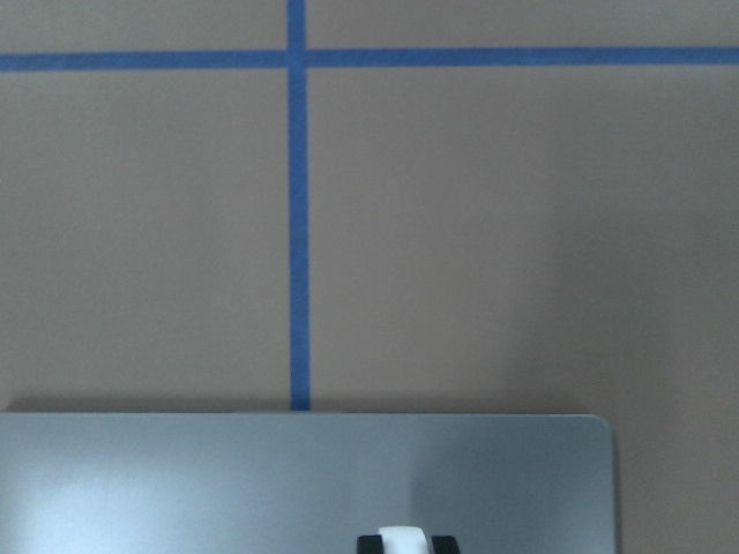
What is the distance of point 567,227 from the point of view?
0.270m

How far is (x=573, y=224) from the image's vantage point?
27.0 cm

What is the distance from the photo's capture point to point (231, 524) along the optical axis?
0.833 ft

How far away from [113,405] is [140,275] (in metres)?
0.067

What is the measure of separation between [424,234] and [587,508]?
151mm

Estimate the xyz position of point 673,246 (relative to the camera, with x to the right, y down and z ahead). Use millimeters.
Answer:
(152, -16, 268)

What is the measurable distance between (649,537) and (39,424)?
0.302m

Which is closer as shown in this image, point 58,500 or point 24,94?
point 58,500

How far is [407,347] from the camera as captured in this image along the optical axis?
269 millimetres

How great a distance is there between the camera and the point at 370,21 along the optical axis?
0.277 m

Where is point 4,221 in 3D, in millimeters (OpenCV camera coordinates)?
(-190, -30, 278)

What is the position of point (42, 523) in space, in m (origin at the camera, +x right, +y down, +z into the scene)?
(-0.157, 0.117, 0.256)

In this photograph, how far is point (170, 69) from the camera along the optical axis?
0.915 feet

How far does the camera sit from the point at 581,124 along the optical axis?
10.70 inches

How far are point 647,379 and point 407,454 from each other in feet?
0.409

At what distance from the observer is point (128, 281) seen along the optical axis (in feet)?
0.901

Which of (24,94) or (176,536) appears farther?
(24,94)

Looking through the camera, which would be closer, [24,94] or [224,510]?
[224,510]

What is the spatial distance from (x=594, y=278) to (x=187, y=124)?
222 millimetres

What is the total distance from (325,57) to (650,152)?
173 millimetres

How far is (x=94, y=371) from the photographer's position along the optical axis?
0.272 meters
